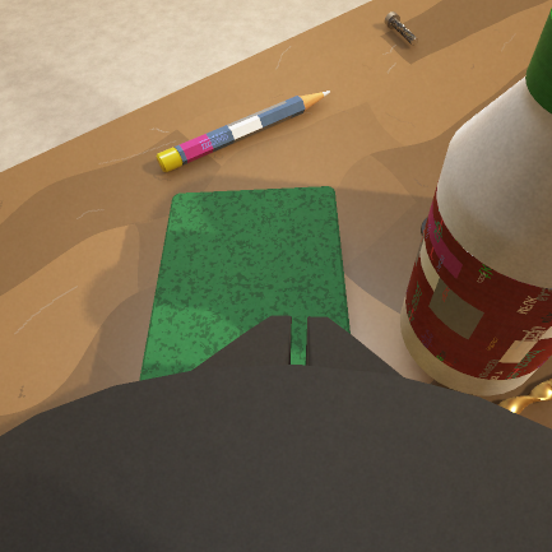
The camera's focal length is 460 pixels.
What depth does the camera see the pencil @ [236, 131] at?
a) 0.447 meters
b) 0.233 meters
b

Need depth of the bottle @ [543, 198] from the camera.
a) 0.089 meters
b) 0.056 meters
a

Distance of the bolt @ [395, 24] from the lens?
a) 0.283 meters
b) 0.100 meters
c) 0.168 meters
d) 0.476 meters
a

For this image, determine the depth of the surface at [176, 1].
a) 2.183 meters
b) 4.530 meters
a

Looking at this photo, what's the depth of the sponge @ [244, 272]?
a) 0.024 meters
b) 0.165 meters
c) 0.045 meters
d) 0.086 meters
b

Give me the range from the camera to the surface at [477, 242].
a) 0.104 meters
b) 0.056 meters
a

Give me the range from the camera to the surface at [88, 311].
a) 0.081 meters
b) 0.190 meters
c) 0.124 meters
b

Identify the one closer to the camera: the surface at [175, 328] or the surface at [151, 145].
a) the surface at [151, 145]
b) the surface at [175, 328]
b

